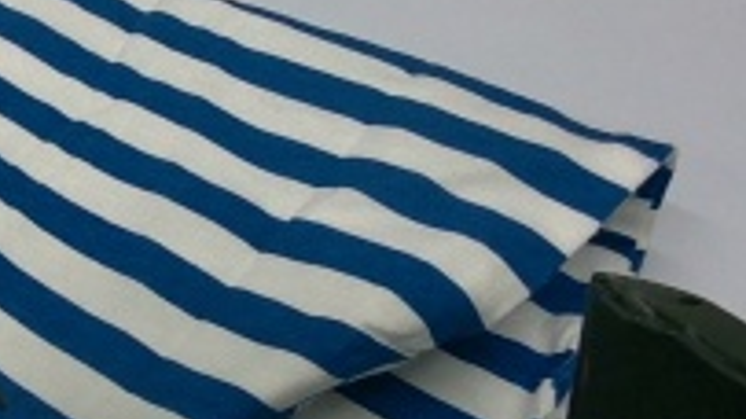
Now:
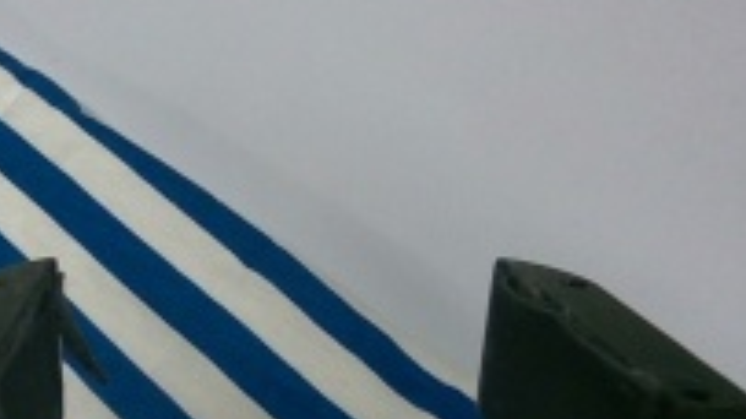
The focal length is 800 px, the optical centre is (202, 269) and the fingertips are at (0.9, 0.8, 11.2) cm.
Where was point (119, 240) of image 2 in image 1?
[287, 73]
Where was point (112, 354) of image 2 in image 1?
[303, 151]
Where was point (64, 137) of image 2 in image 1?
[216, 14]
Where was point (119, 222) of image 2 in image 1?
[285, 60]
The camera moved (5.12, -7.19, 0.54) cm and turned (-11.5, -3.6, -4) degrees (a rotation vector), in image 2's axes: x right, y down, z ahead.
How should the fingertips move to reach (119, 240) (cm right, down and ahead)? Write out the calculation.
Same point in image 1: (287, 73)
Lens distortion: small
Corrected for the turn = (287, 73) rotated by (11.5, 3.6, 4) degrees = (367, -102)
Parallax in y = -102 - 240 = -342 px
Pixels from centre = -102 - 269 = -371 px
Depth = (focal length × move down - pixels from centre × move ahead) / parallax = (800 × (-7.19) - (-371) × 0.54) / (-342) = (-5752 - (-200.34)) / (-342) = -5551.66 / (-342) = 16.2 cm
Right of the camera = (x - centre x) × depth / focal length = (119 - 202) × 16.2 / 800 = -1.7 cm
Down from the camera = (y - centre y) × depth / focal length = (240 - 269) × 16.2 / 800 = -0.6 cm
From the fingertips = (right, down, depth) - fingertips = (-1.7, -0.6, 16.2) - (0.9, 0.8, 11.2) = (-2.6, -1.4, 5.0) cm
Between the fingers? no
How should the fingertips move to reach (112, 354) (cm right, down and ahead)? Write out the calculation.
Same point in image 1: (303, 151)
Lens distortion: small
Corrected for the turn = (303, 151) rotated by (11.5, 3.6, 4) degrees = (376, -13)
Parallax in y = -13 - 354 = -367 px
Pixels from centre = -13 - 269 = -282 px
Depth = (focal length × move down - pixels from centre × move ahead) / parallax = (800 × (-7.19) - (-282) × 0.54) / (-367) = (-5752 - (-152.28)) / (-367) = -5599.72 / (-367) = 15.3 cm
Right of the camera = (x - centre x) × depth / focal length = (112 - 202) × 15.3 / 800 = -1.7 cm
Down from the camera = (y - centre y) × depth / focal length = (354 - 269) × 15.3 / 800 = 1.6 cm
From the fingertips = (right, down, depth) - fingertips = (-1.7, 1.6, 15.3) - (0.9, 0.8, 11.2) = (-2.6, 0.8, 4.1) cm
Between the fingers? no
